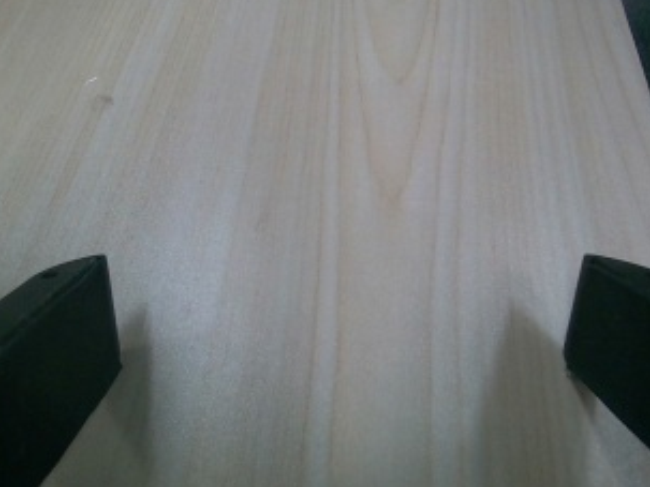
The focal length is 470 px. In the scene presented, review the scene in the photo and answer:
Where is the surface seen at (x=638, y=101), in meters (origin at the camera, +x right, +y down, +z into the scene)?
(0.085, -0.039, 0.132)

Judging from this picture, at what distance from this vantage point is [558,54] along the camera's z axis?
13.9 centimetres

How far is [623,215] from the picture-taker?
11.6cm

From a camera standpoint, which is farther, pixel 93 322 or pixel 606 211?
pixel 606 211

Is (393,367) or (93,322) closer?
(93,322)

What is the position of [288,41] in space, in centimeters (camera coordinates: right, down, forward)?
(-1.1, -6.0, 13.7)

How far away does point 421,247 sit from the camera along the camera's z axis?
0.109m

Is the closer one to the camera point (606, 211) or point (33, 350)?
point (33, 350)

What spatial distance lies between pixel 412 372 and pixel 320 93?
7.7cm

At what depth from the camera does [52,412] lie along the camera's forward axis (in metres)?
0.068

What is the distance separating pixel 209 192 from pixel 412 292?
5.4cm

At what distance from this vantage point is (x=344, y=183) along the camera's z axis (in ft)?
0.380

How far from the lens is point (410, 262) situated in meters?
0.107

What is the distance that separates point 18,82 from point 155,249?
7.0 cm

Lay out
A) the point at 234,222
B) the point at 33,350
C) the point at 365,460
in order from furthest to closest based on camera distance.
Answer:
the point at 234,222
the point at 365,460
the point at 33,350

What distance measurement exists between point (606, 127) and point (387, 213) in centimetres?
6.6

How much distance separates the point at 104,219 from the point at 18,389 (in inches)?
2.15

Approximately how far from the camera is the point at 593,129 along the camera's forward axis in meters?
0.127

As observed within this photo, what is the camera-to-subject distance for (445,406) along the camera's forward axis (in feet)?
0.308

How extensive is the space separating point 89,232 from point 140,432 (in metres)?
0.048

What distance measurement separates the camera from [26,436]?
6.3cm

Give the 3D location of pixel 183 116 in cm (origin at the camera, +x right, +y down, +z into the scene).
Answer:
(-3.8, -3.4, 12.3)

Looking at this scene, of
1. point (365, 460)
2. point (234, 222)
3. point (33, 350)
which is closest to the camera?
point (33, 350)
